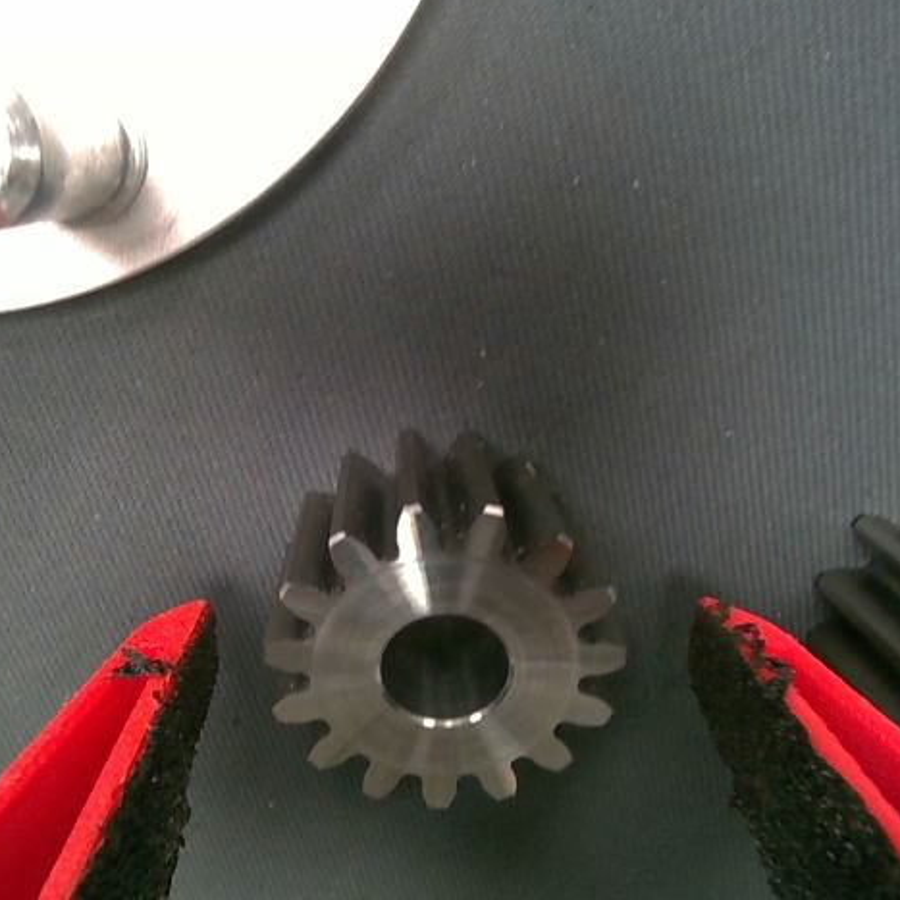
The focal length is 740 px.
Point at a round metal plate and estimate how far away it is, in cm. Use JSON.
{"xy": [232, 70], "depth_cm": 8.2}
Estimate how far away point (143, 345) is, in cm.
9.9
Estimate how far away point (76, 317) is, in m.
0.097
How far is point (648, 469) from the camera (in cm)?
10.7
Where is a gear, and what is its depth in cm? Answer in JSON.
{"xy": [428, 654], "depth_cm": 9.1}
